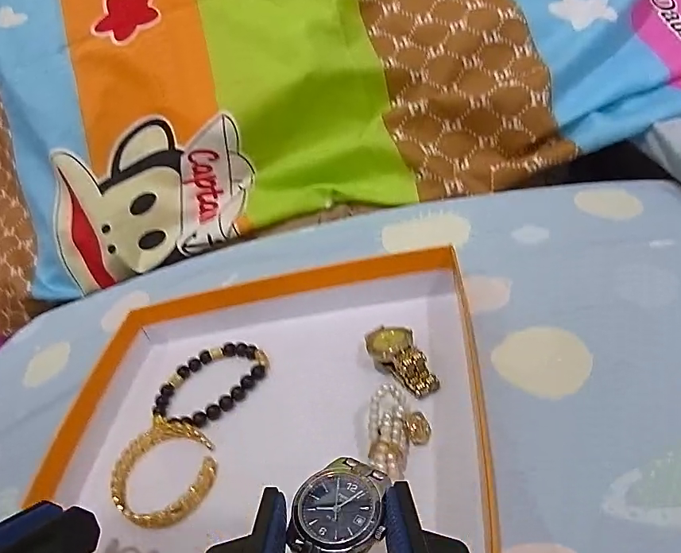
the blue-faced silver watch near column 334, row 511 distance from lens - 11 centimetres
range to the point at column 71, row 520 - 14 centimetres
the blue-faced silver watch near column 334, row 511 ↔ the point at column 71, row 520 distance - 10 centimetres
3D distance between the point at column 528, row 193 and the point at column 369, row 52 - 19 centimetres
